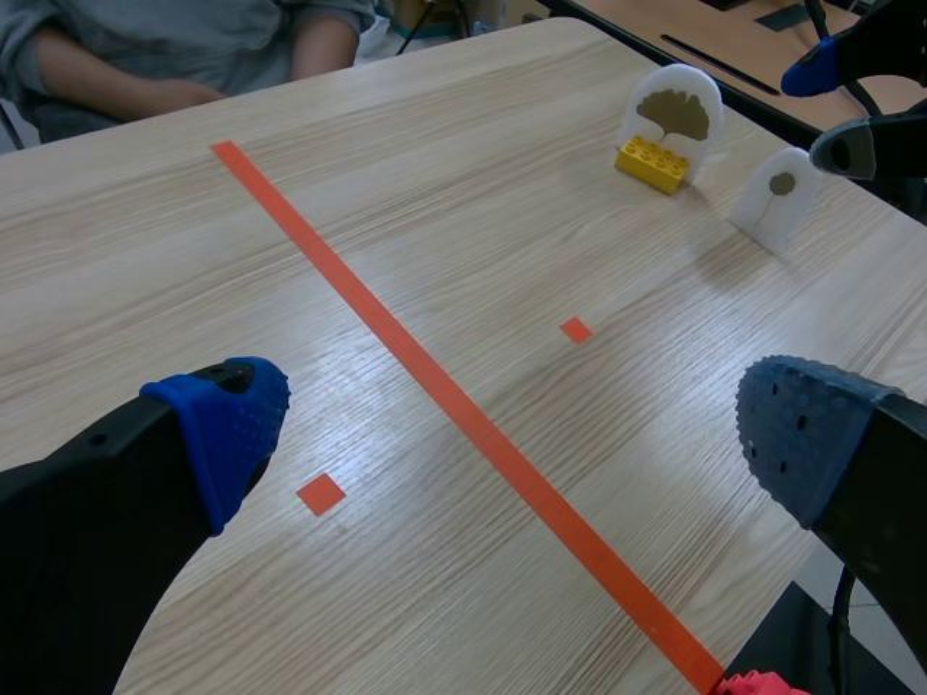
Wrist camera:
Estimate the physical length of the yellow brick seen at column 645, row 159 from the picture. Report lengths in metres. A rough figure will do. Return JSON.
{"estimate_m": 0.07}
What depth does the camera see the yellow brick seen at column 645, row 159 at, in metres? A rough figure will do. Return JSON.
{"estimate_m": 0.54}
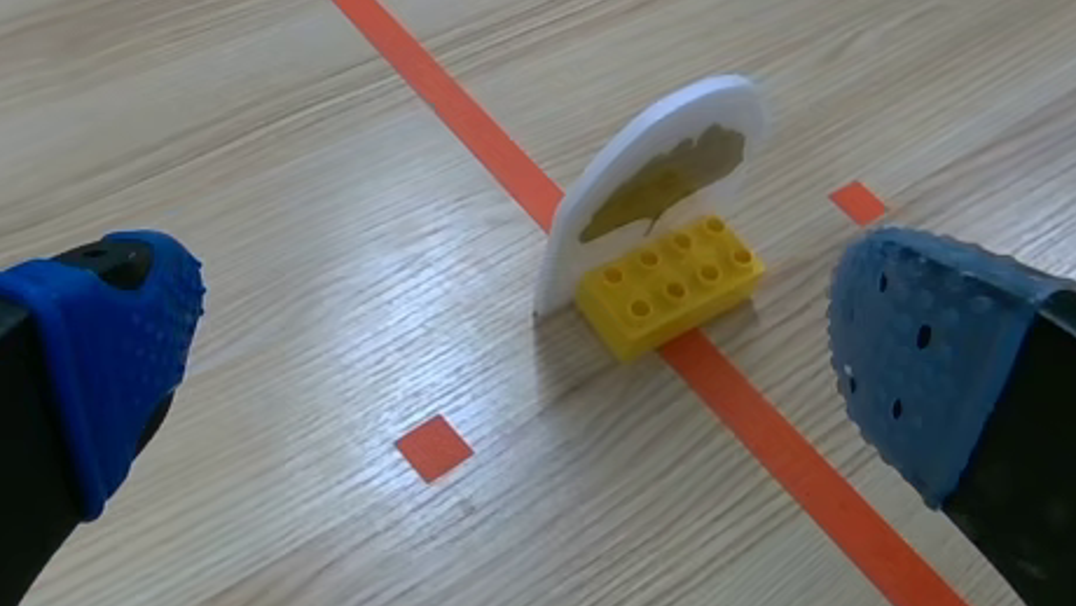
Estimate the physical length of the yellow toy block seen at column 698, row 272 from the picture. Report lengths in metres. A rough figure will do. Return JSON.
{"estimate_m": 0.07}
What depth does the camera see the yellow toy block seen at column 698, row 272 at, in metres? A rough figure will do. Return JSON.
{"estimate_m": 0.34}
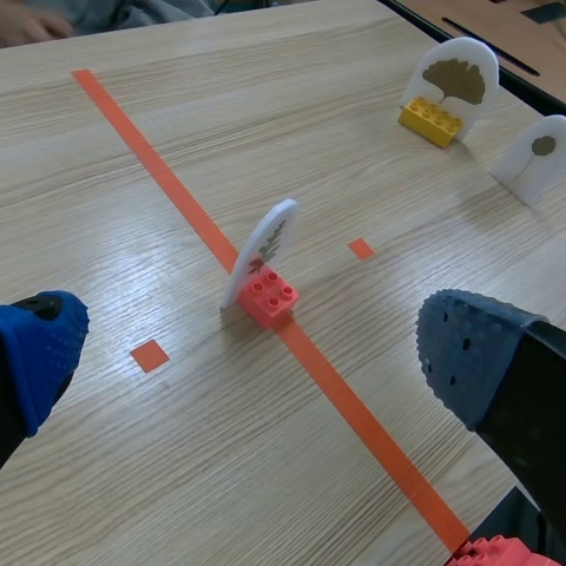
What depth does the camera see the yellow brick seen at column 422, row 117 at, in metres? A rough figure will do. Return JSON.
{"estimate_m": 0.53}
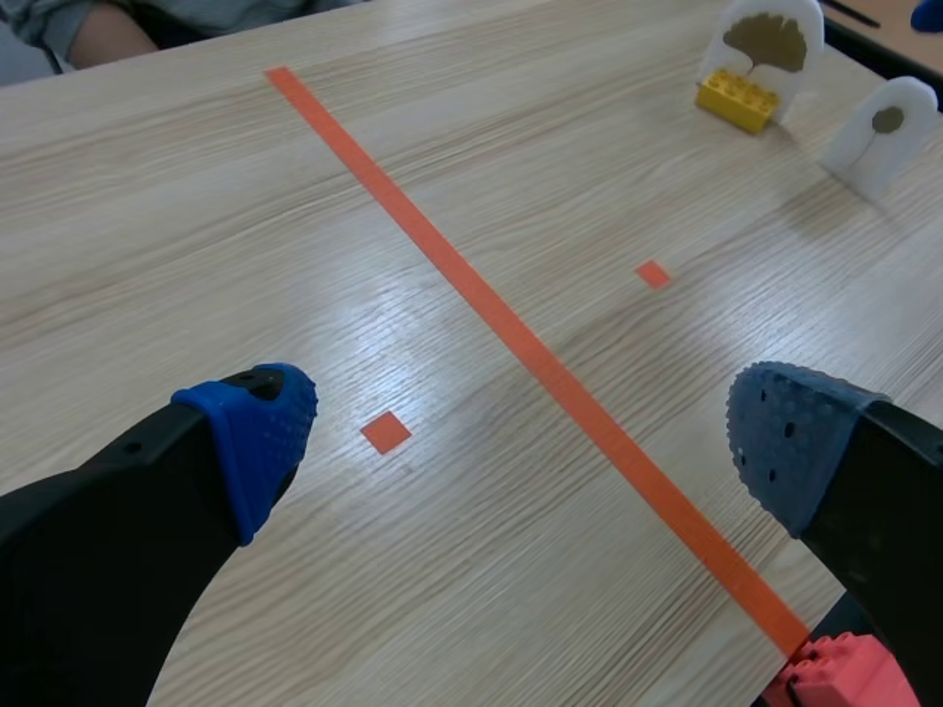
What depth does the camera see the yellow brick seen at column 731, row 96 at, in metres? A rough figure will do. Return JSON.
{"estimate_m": 0.50}
